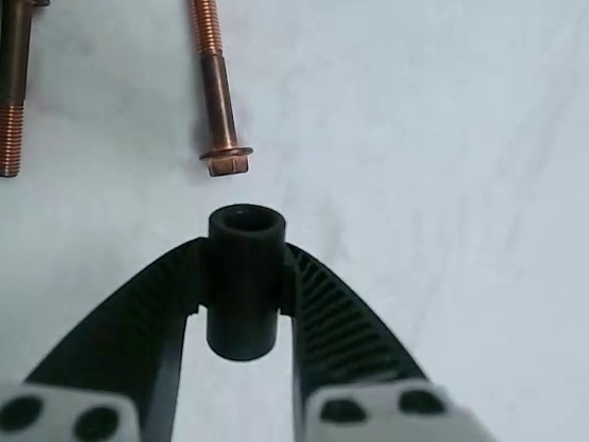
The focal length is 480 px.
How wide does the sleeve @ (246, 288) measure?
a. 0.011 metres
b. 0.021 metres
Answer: b.
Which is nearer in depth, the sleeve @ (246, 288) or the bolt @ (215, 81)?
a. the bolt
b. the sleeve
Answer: b.
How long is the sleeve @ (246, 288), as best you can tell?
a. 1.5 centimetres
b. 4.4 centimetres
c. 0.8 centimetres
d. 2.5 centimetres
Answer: b.
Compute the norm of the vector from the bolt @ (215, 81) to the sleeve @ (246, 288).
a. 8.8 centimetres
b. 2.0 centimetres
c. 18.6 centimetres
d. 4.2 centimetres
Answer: a.
